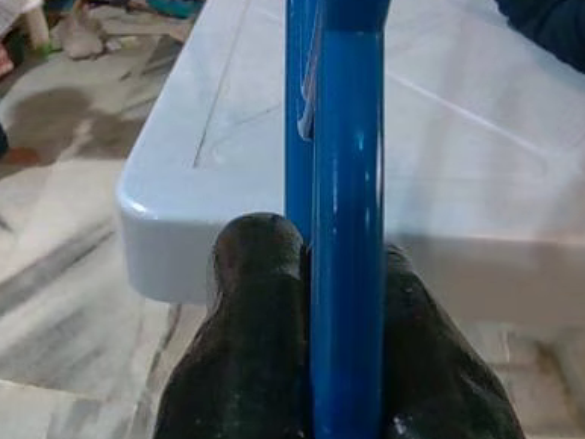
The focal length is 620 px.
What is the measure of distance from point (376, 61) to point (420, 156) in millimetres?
193

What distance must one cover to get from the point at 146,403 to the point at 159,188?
32.83 inches

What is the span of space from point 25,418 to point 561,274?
949mm

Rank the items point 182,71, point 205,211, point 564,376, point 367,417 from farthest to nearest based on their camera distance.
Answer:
point 564,376 > point 182,71 > point 205,211 > point 367,417

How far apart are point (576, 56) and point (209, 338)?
0.952 feet

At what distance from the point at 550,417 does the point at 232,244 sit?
992mm

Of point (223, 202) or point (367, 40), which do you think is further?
point (223, 202)

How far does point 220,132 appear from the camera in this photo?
0.843ft

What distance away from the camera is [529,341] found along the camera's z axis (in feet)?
3.450

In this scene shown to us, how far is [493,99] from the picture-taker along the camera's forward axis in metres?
0.289

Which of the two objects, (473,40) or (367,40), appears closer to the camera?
(367,40)

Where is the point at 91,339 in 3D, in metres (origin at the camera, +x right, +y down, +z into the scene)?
(-0.348, 0.208, 1.059)

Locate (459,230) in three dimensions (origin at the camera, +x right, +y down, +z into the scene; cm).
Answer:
(5.6, 0.4, 21.1)

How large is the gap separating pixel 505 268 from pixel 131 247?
12.9 cm

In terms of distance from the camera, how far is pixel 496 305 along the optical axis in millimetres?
219

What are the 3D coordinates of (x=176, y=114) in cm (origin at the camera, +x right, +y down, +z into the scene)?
(-5.0, -4.5, 26.6)

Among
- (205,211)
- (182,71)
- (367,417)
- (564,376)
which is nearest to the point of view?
(367,417)

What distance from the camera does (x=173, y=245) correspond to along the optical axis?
0.701 ft

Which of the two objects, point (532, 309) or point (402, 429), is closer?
point (402, 429)

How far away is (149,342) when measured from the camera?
105.2 cm

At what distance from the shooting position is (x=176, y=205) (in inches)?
8.39

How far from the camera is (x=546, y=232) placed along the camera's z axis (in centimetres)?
21.2

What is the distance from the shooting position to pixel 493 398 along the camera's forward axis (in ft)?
0.205
